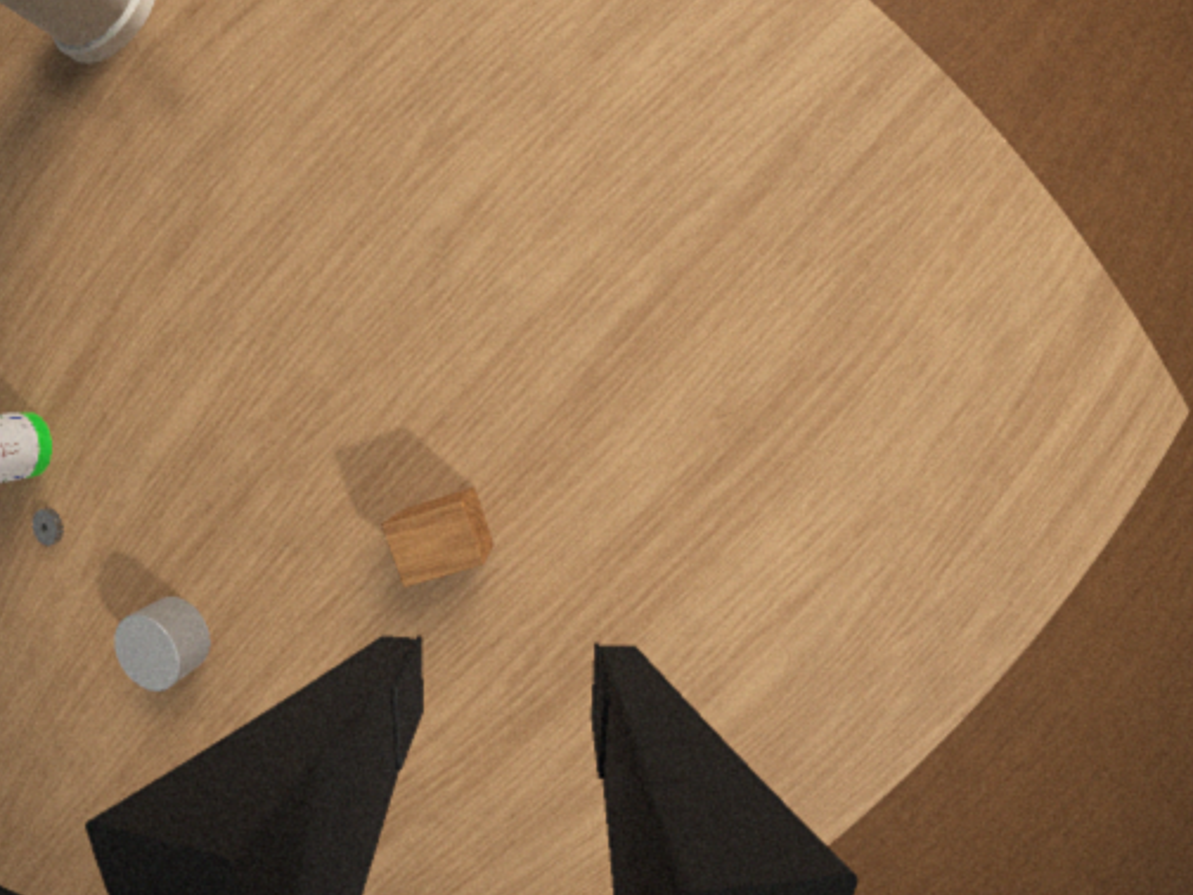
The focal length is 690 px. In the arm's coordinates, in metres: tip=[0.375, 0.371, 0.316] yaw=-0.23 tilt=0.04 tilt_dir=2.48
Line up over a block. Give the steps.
Block: at (439, 538)
Where the gripper would land: (551, 483)
Gap right in the picture ≈ -0.056 m
Gap up in the picture ≈ -0.024 m
Picture right, in the arm's axes = (cos(yaw), sin(yaw)) = (cos(-0.23), sin(-0.23)) = (0.974, -0.228)
Picture up, in the arm's axes = (-sin(yaw), cos(yaw)) = (0.228, 0.974)
Move = gap right × picture right + gap up × picture up = -0.056 × (0.974, -0.228) + (-0.024) × (0.228, 0.974) = (-0.060, -0.011) m
New position = tip + move = (0.375, 0.371) + (-0.060, -0.011) = (0.315, 0.360) m
Length of the move = √((-0.060)² + (-0.011)²) = 0.061 m
Lined up before moving (within 0.02 m)? 0.061 ≥ 0.02, so no
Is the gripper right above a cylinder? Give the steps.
Cylinder: at (162, 642)
Where the gripper would land: (551, 483)
Gap right in the picture ≈ -0.232 m
Gap up in the picture ≈ -0.105 m
Picture right, in the arm's axes = (cos(yaw), sin(yaw)) = (cos(-0.23), sin(-0.23)) = (0.974, -0.228)
Picture up, in the arm's axes = (-sin(yaw), cos(yaw)) = (0.228, 0.974)
Move = gap right × picture right + gap up × picture up = -0.232 × (0.974, -0.228) + (-0.105) × (0.228, 0.974) = (-0.250, -0.049) m
New position = tip + move = (0.375, 0.371) + (-0.250, -0.049) = (0.125, 0.322) m
Length of the move = √((-0.250)² + (-0.049)²) = 0.255 m
Lined up (within 0.02 m)? 0.255 ≥ 0.02, so no
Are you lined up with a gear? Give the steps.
Gear: at (48, 526)
Where the gripper would land: (551, 483)
Gap right in the picture ≈ -0.355 m
Gap up in the picture ≈ -0.049 m
Picture right, in the arm's axes = (cos(yaw), sin(yaw)) = (cos(-0.23), sin(-0.23)) = (0.974, -0.228)
Picture up, in the arm's axes = (-sin(yaw), cos(yaw)) = (0.228, 0.974)
Move = gap right × picture right + gap up × picture up = -0.355 × (0.974, -0.228) + (-0.049) × (0.228, 0.974) = (-0.357, 0.033) m
New position = tip + move = (0.375, 0.371) + (-0.357, 0.033) = (0.018, 0.404) m
Length of the move = √((-0.357)² + 0.033²) = 0.359 m
Lined up (within 0.02 m)? 0.359 ≥ 0.02, so no
